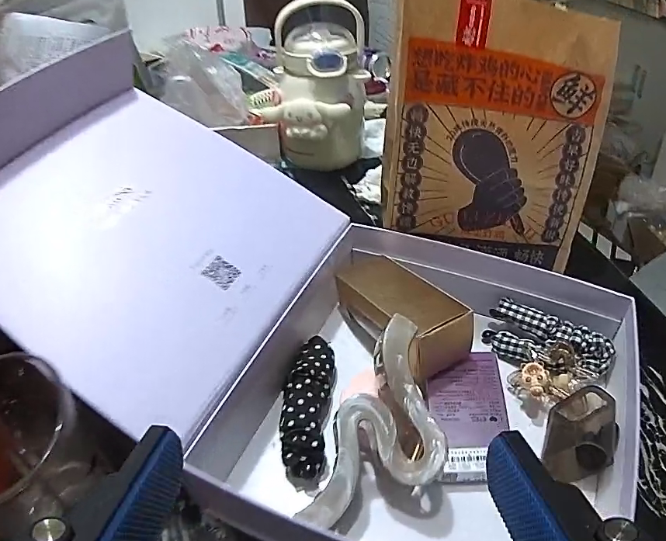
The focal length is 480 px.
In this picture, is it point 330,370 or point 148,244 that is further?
point 330,370

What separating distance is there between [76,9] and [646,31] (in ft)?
7.226

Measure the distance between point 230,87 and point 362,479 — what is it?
0.382 m

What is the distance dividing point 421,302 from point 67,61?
11.79 inches

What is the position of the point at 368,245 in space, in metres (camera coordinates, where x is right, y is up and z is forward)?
(0.027, 0.019, 0.362)

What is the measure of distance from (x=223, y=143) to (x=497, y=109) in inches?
7.94

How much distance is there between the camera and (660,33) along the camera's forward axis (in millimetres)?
1538

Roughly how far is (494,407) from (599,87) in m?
0.221

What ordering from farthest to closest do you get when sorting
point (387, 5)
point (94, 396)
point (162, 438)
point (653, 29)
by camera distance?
point (653, 29), point (387, 5), point (94, 396), point (162, 438)

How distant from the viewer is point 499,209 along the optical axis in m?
0.332

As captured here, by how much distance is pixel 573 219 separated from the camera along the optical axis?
0.329 meters

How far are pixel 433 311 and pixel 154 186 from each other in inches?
7.86

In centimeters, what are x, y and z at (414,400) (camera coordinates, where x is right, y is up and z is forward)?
(4.2, -6.7, 23.6)

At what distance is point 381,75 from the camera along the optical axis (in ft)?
2.489

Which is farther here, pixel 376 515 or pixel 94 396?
pixel 376 515

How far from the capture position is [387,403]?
0.822ft

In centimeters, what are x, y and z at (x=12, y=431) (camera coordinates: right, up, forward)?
(-17.7, -8.5, 20.8)

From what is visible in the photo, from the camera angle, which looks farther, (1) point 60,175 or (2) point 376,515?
(1) point 60,175

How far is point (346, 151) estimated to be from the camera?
516mm

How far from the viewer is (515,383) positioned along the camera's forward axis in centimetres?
29.4

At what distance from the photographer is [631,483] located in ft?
0.607

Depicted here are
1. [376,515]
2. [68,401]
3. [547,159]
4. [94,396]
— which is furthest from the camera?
[547,159]

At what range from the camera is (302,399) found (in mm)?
273
